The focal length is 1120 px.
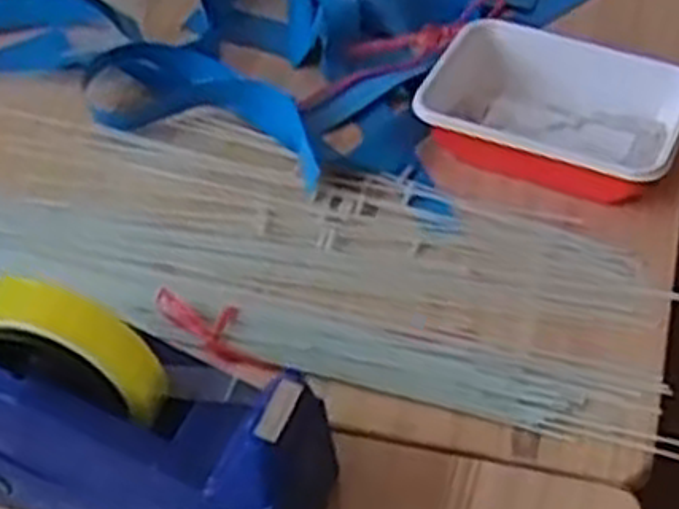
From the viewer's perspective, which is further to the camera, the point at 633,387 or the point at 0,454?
the point at 633,387

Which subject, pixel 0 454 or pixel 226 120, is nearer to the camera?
pixel 0 454

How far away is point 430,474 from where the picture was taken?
1.914 ft

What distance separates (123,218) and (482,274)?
8.96 inches

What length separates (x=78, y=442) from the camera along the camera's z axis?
507mm

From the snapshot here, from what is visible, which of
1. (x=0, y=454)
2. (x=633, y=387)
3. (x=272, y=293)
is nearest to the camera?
(x=0, y=454)

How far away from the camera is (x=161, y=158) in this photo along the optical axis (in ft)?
2.48

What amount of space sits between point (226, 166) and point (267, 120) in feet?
0.14

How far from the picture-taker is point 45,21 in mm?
847

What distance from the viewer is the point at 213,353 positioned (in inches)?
24.71

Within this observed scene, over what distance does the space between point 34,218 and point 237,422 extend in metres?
0.28

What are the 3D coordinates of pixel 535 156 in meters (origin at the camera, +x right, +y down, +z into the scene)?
(0.123, -0.062, 0.696)

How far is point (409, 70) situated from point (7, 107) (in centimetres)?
27.3

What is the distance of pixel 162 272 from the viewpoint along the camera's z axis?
2.234 feet

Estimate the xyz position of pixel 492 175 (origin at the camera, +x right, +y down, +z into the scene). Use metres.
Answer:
(0.099, -0.051, 0.719)

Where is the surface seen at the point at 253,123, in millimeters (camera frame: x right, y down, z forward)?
(-56, -87, 765)

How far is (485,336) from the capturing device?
62.7cm

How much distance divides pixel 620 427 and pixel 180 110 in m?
0.38

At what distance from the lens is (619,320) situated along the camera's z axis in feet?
2.08

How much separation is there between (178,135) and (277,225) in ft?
0.38

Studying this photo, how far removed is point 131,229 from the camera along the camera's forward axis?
0.71 m

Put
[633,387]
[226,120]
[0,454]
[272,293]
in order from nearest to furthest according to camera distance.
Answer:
[0,454] < [633,387] < [272,293] < [226,120]
